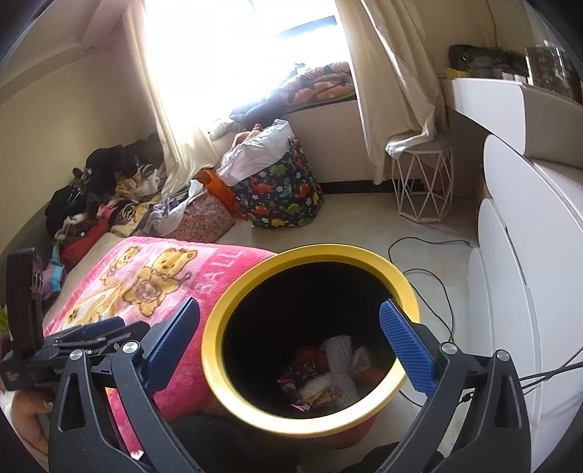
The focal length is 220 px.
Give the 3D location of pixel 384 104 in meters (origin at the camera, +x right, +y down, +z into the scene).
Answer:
(0.476, -0.679, 0.909)

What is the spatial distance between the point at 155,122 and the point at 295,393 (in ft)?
7.452

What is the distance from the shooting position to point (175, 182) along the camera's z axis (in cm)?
162.1

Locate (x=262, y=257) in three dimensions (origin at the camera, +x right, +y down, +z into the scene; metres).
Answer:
(-0.055, 0.038, 0.443)

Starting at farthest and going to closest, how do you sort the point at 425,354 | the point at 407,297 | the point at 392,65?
the point at 392,65, the point at 407,297, the point at 425,354

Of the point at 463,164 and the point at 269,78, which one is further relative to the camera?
the point at 269,78

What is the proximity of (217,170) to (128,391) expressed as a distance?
1345mm

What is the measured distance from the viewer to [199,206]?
1.479 meters

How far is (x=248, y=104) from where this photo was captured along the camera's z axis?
140.5 centimetres

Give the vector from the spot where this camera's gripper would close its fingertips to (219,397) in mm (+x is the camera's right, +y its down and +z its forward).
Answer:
(-76, 132, 55)

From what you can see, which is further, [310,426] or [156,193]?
[156,193]

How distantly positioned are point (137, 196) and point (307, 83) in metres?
1.570

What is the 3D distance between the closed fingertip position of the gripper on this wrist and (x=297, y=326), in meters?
0.294

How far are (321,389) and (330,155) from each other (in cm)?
135.1

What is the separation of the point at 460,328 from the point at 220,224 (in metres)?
1.576

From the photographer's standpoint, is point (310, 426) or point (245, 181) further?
point (245, 181)

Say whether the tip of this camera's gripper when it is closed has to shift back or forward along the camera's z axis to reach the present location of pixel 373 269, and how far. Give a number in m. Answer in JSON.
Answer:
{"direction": "forward", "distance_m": 0.155}

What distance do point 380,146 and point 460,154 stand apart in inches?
18.88

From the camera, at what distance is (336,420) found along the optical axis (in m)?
0.142

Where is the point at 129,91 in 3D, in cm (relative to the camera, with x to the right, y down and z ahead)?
(-186.1, -170.2, 164.1)

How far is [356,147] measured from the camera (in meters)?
1.271

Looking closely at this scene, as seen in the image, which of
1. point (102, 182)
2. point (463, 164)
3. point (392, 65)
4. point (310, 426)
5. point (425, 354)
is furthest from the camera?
point (102, 182)

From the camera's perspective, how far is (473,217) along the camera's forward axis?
2.971 feet

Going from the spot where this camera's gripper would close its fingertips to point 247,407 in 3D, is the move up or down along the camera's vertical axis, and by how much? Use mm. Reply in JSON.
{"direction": "down", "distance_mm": 134}

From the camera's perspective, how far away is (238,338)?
11.76 inches

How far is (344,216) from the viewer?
1332 mm

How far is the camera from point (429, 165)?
2.852ft
